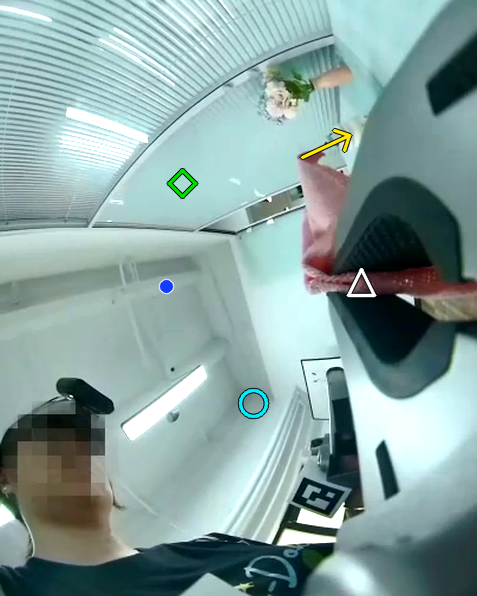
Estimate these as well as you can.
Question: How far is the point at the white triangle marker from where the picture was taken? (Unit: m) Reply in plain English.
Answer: Judging by eye, the point at the white triangle marker is 0.09m from the camera.

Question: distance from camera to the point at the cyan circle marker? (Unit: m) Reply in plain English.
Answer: The depth at the point at the cyan circle marker is 3.24m.

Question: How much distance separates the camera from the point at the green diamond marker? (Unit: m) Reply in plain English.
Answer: The picture puts the point at the green diamond marker at a depth of 0.90m.

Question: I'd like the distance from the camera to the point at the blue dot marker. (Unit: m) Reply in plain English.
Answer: Relative to the camera, the point at the blue dot marker sits at a depth of 2.59m.

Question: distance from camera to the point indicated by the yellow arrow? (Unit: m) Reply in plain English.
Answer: The point indicated by the yellow arrow is at a depth of 0.26m.

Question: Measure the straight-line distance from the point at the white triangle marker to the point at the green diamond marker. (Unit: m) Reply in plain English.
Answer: The vector from the point at the white triangle marker to the point at the green diamond marker has a length of 1.13m.

